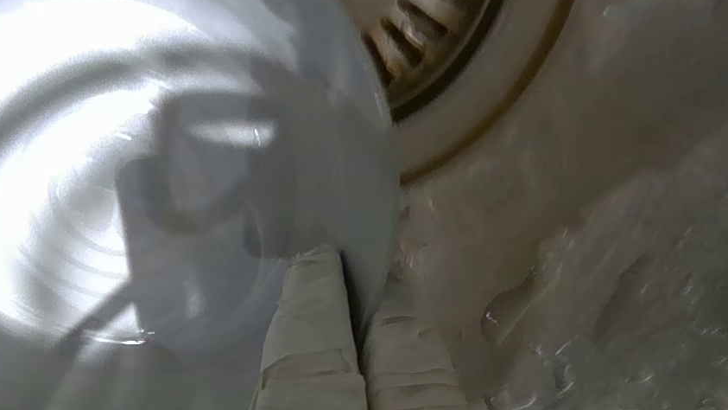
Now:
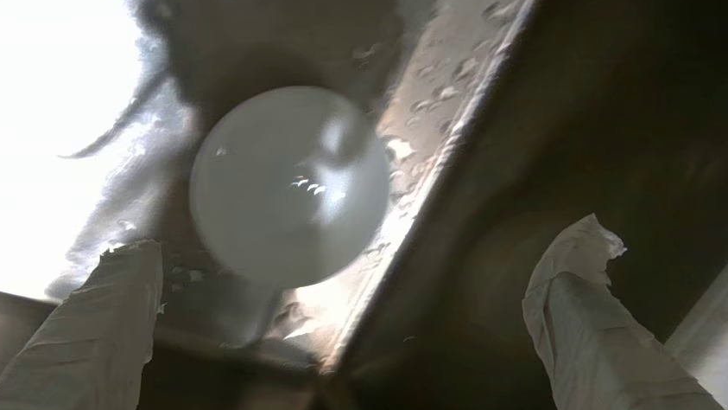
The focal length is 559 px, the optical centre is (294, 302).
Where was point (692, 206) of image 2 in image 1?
out of view
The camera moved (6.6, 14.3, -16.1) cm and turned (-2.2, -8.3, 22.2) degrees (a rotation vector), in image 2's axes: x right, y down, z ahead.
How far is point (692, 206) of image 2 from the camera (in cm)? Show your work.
Same point in image 1: out of view, so can't triangulate
Depth by eye ≈ 23.7 cm
